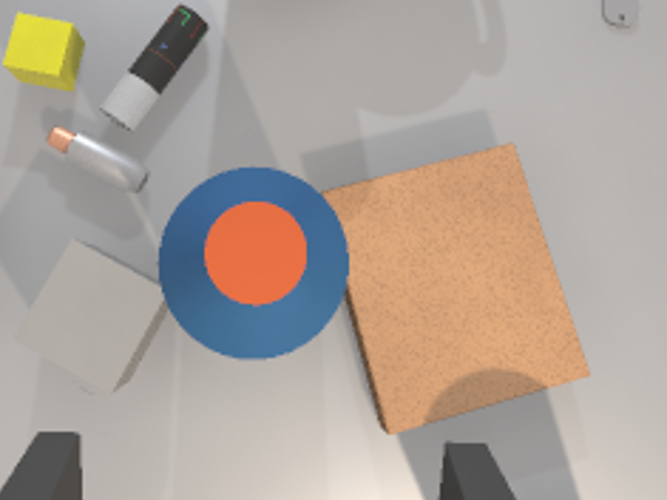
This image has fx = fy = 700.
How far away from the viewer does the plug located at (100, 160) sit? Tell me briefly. From the lens, the plug located at (100, 160) is about 343 mm away.
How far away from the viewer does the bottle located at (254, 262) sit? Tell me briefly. From the lens, the bottle located at (254, 262) is about 206 mm away.
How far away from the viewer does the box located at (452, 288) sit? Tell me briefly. From the lens, the box located at (452, 288) is about 357 mm away.
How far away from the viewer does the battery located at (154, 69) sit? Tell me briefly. From the lens, the battery located at (154, 69) is about 347 mm away.
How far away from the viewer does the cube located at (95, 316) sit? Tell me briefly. From the lens, the cube located at (95, 316) is about 309 mm away.
